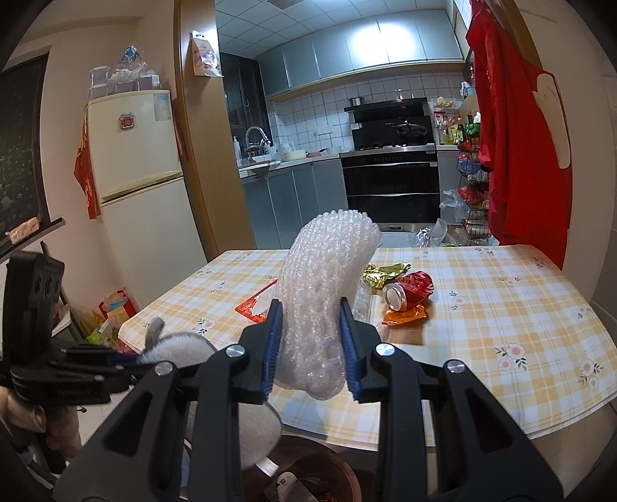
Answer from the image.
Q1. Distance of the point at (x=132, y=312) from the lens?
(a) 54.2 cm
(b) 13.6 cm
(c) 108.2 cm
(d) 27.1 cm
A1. (c) 108.2 cm

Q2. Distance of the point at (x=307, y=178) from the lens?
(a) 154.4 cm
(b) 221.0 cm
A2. (b) 221.0 cm

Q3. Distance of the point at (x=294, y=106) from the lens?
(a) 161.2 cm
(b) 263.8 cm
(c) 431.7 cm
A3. (b) 263.8 cm

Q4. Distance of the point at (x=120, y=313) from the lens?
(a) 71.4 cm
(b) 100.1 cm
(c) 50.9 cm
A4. (b) 100.1 cm

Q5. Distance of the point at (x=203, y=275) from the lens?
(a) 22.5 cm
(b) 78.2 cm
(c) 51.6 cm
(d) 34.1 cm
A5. (b) 78.2 cm

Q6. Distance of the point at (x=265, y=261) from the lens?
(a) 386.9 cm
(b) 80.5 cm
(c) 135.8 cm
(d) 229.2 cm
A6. (b) 80.5 cm

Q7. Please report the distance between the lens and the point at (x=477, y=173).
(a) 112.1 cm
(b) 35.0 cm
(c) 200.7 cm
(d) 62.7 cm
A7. (a) 112.1 cm

